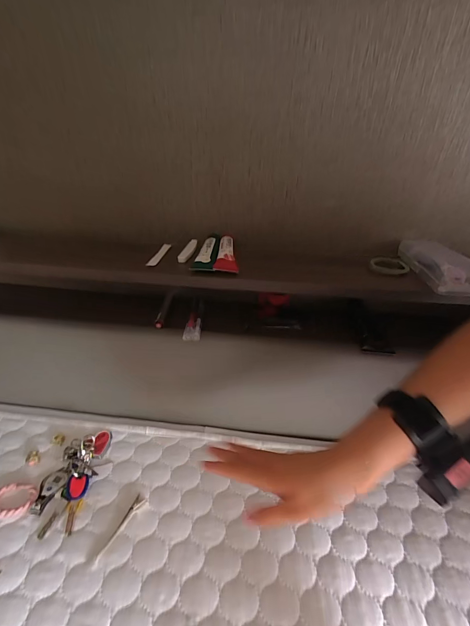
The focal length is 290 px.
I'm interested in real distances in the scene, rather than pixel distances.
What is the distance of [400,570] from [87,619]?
13.66 inches

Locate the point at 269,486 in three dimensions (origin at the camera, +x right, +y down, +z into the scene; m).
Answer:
(0.033, 0.167, 0.278)

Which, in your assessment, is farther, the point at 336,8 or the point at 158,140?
the point at 158,140

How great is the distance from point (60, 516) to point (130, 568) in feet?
0.379

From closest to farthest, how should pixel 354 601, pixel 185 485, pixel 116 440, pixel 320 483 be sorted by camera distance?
pixel 320 483, pixel 354 601, pixel 185 485, pixel 116 440

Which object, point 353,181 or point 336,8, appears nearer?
point 336,8

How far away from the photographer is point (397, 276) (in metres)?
0.397

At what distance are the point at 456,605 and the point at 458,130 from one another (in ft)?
1.844

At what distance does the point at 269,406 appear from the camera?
18.44 inches

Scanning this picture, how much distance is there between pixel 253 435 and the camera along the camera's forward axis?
48.8 cm

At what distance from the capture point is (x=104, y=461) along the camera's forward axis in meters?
0.435

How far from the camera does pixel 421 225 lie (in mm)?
450

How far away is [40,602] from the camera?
0.306 metres

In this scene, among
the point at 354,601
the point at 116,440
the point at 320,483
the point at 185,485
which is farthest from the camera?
the point at 116,440

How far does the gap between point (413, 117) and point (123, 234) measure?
458 mm

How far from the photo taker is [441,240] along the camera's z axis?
45.6 cm

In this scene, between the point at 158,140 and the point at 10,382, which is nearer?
the point at 158,140

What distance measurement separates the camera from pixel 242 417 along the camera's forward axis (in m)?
0.484

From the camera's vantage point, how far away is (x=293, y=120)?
0.409m

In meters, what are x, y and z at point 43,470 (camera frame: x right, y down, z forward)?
(-0.280, 0.230, 0.424)

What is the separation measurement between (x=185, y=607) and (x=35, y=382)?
0.405 metres

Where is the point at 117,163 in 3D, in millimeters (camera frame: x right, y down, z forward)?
(-179, -227, 451)

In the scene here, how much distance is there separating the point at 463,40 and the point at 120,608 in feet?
2.422
